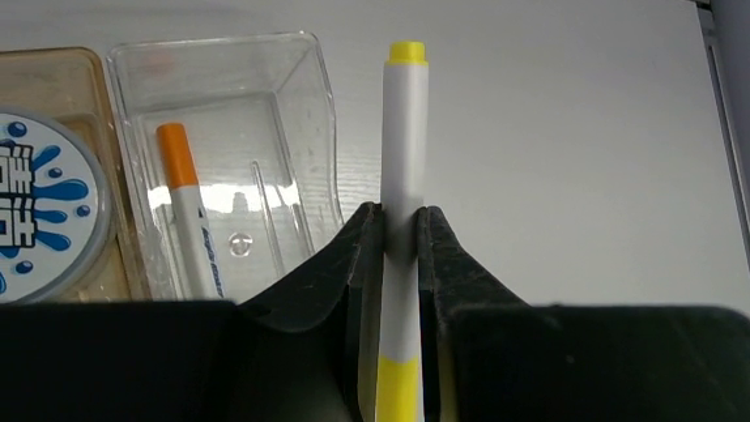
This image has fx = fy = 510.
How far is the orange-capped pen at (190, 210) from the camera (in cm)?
21.4
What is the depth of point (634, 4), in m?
0.443
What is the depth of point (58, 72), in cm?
16.8
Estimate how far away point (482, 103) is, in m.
0.339
